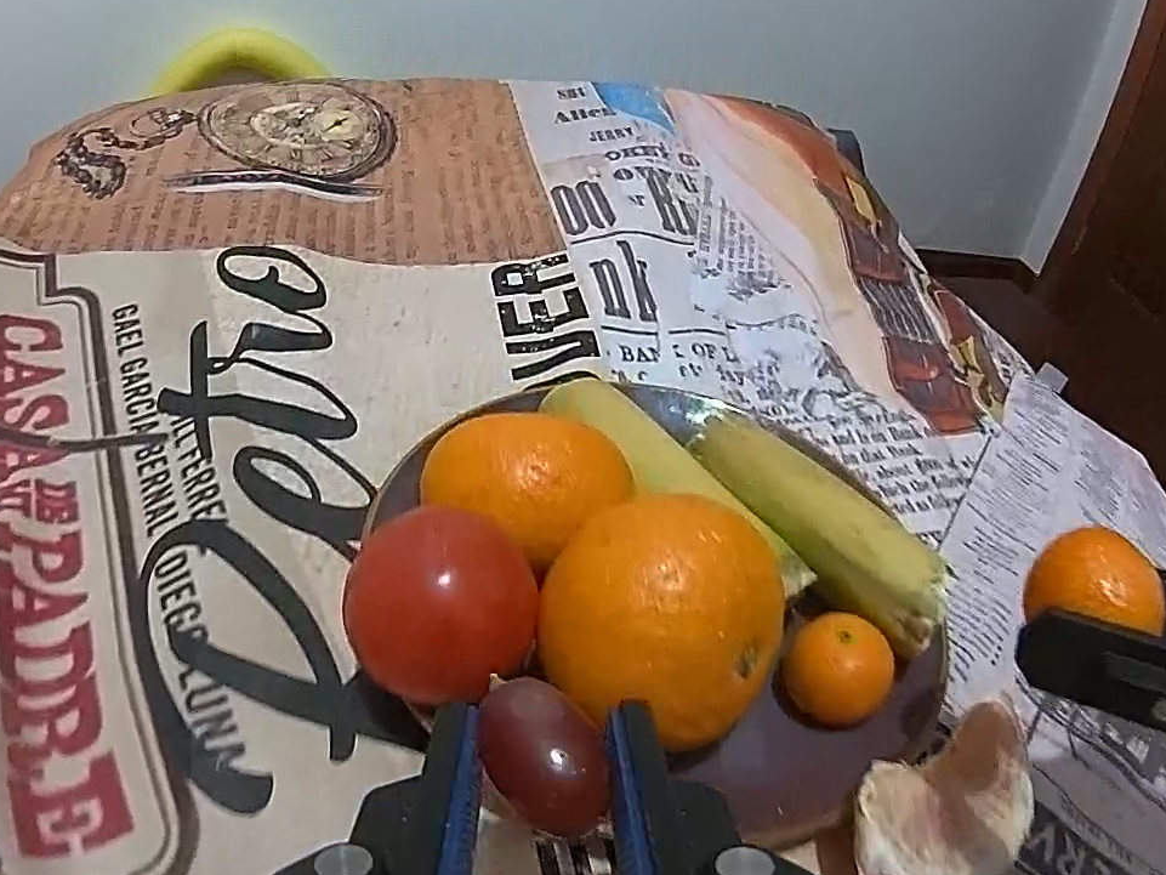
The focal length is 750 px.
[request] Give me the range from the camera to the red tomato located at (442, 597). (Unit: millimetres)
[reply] Approximately 165 millimetres.
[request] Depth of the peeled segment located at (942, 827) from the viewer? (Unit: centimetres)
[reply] It's about 17.0 centimetres away.
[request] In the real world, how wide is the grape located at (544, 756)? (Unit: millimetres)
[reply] Maybe 18 millimetres.
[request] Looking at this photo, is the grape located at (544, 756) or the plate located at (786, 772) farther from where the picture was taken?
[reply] That's the plate.
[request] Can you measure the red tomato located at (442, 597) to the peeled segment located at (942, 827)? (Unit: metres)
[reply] ~0.145 metres
